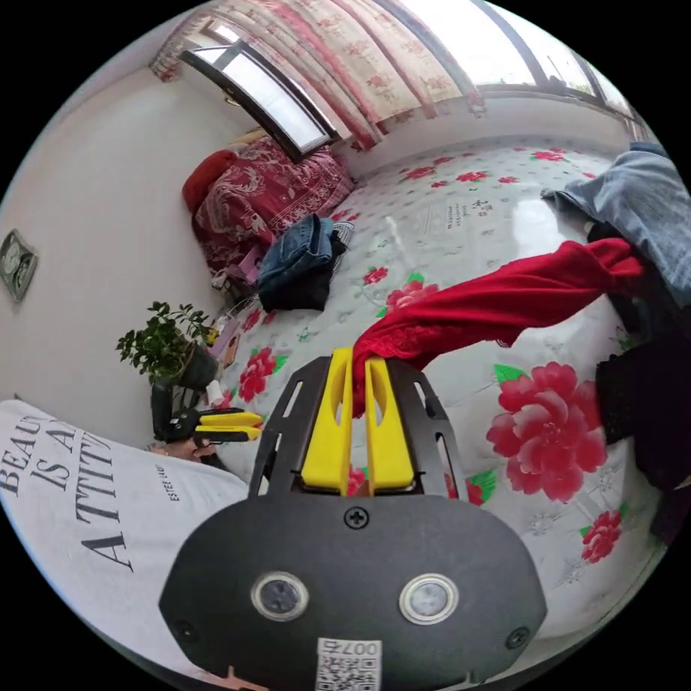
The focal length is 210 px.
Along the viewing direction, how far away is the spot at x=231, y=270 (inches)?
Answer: 43.1 inches
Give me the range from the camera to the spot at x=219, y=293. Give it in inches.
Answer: 52.5 inches
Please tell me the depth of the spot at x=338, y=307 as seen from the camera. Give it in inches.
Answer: 25.8 inches
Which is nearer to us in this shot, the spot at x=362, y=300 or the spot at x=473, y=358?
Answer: The spot at x=473, y=358
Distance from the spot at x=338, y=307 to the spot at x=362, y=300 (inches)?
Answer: 3.3 inches
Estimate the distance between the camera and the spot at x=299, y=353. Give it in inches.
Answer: 25.0 inches
